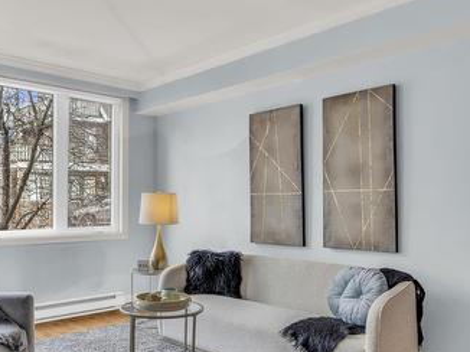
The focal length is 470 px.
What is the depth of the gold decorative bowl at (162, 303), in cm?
269.5
